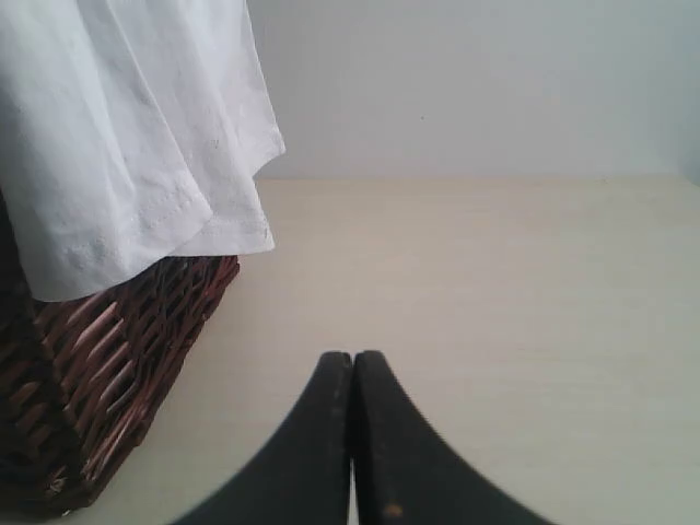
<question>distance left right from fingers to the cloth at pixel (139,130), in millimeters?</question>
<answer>84 to the left</answer>
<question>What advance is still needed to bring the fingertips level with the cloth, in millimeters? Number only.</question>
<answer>119</answer>
